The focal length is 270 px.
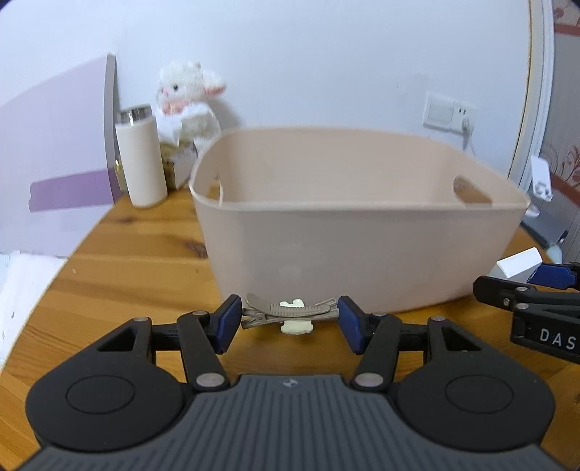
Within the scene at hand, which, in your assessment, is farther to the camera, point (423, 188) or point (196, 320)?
point (423, 188)

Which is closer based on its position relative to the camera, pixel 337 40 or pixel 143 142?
pixel 143 142

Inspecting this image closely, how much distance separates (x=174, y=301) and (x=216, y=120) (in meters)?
0.429

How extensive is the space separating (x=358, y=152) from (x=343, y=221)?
0.704ft

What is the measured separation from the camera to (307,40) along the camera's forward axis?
1.579 ft

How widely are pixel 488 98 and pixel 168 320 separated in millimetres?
875

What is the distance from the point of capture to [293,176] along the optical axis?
0.334 metres

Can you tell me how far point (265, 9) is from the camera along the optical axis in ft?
1.421

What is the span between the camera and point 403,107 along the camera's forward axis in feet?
1.880

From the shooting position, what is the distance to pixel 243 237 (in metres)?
0.149

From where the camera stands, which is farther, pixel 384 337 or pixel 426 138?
pixel 426 138

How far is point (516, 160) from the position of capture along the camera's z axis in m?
0.635

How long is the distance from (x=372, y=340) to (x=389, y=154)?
0.997 feet

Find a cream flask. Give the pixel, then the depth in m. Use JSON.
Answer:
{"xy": [139, 155], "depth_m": 0.332}

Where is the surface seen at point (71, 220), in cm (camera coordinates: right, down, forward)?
(-61.1, -4.4, 56.5)

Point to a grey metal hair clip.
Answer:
[286,311]

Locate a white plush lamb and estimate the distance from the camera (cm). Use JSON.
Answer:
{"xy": [189, 97], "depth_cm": 45.1}

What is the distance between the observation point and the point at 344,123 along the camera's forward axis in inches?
23.52

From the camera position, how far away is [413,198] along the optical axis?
358 mm

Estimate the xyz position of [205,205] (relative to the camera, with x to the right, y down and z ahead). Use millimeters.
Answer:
(-47, -17, 143)

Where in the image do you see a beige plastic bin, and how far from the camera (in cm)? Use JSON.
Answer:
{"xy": [355, 249], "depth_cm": 15.9}

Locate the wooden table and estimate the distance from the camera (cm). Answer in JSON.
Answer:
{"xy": [137, 261], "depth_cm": 27.6}
